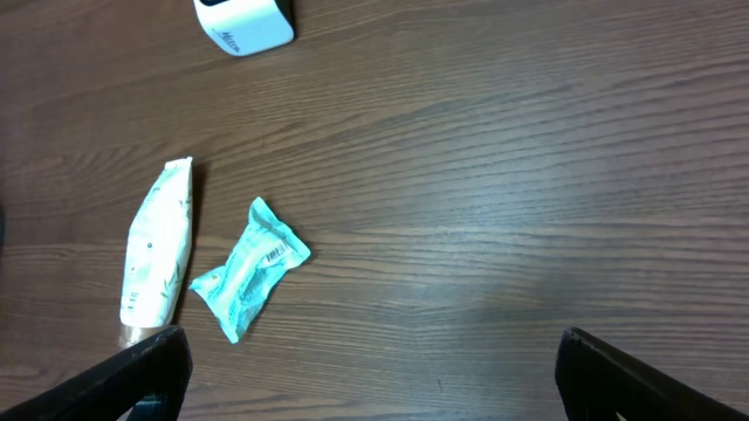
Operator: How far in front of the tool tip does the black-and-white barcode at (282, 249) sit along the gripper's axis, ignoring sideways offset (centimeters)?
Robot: 24.9cm
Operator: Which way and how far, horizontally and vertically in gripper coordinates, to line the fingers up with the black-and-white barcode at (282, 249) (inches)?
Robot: Left 3.5in; down 4.7in
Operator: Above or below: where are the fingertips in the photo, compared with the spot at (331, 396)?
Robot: Above
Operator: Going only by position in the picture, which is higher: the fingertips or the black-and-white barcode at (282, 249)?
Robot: The black-and-white barcode at (282, 249)
